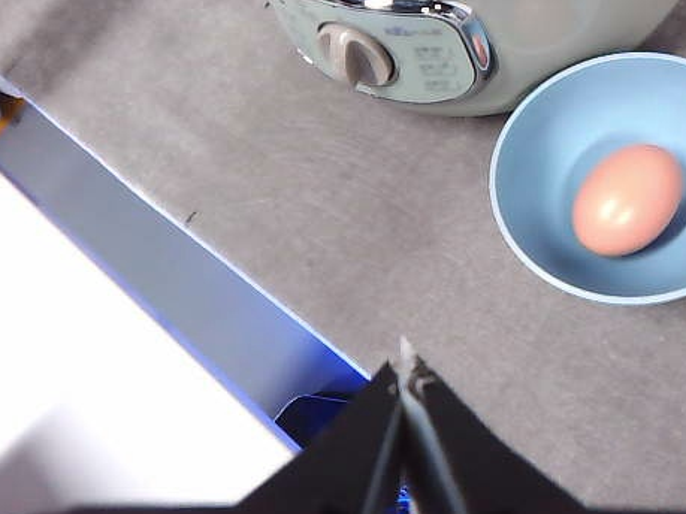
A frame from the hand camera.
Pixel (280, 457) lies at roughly 36.0 centimetres from the camera.
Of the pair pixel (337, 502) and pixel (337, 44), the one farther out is pixel (337, 44).
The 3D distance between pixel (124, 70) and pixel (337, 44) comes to 23.6 centimetres.
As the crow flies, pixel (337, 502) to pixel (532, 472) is 2.6 centimetres.
